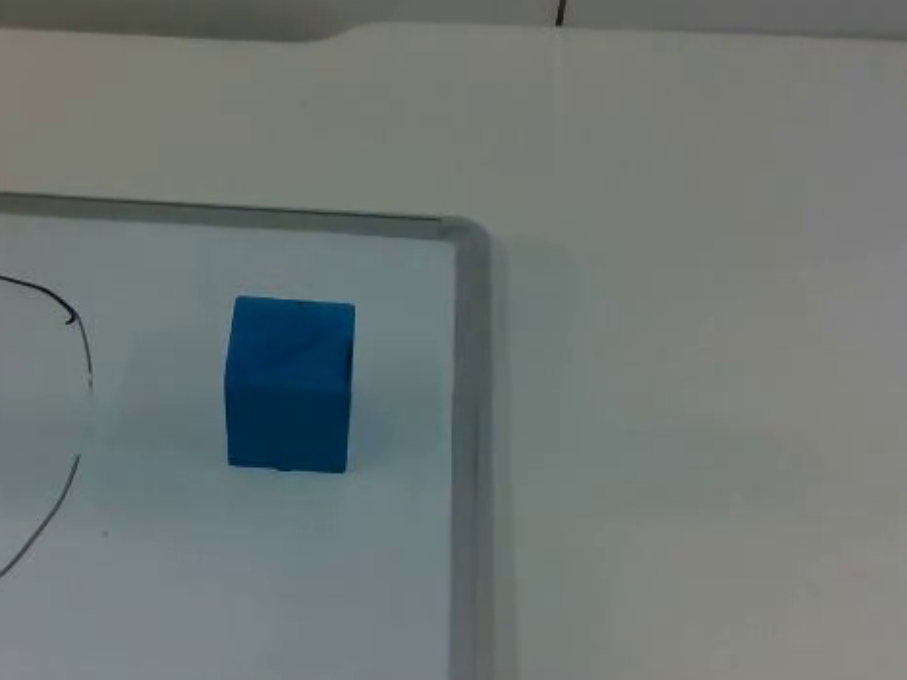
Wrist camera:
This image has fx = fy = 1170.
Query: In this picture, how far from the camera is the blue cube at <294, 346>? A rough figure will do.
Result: 46 cm
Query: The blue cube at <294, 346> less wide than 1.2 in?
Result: no
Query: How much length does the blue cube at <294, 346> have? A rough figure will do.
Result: 7 cm
